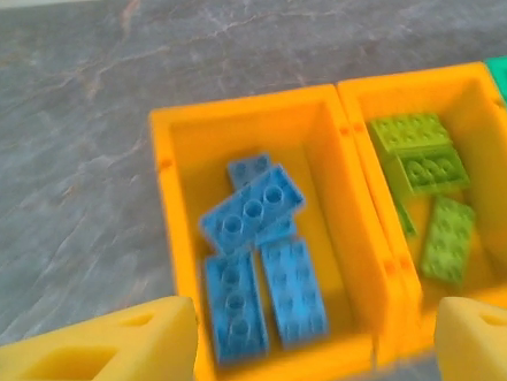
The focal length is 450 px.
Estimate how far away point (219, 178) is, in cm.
33.5
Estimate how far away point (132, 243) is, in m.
0.311
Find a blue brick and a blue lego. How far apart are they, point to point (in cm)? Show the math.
Blue brick: pixel (298, 304), depth ≈ 29.5 cm
Blue lego: pixel (231, 225), depth ≈ 28.5 cm
Difference in the image plane ≈ 6.8 cm
Depth difference = 29.5 - 28.5 = 1.0 cm
Total distance = √(difference in the image plane² + depth difference²) = √(6.8² + 1.0²) = 6.9 cm
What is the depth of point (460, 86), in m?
0.341
